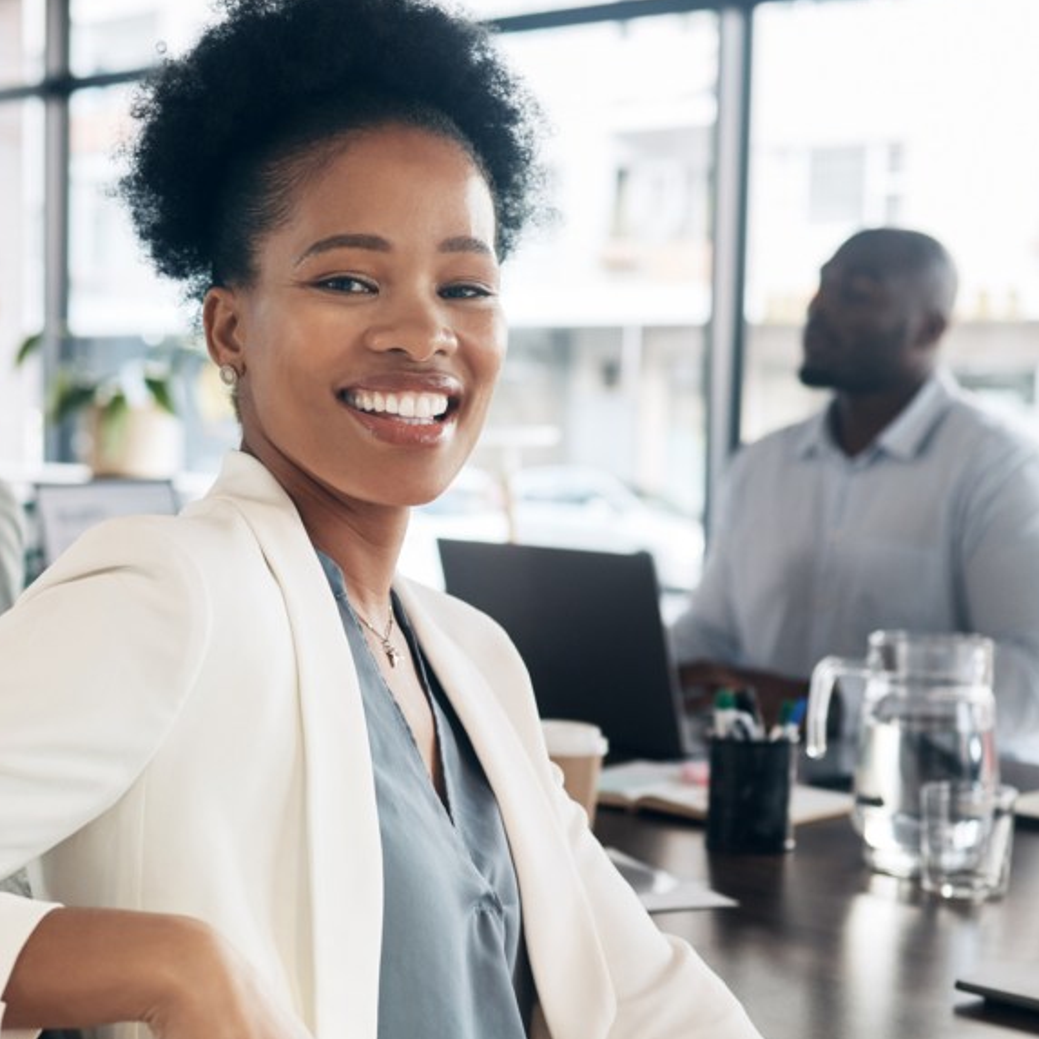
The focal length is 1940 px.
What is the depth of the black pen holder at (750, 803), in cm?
188.1
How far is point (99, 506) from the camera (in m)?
3.19
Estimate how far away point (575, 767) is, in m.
1.80
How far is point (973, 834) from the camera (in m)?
1.75
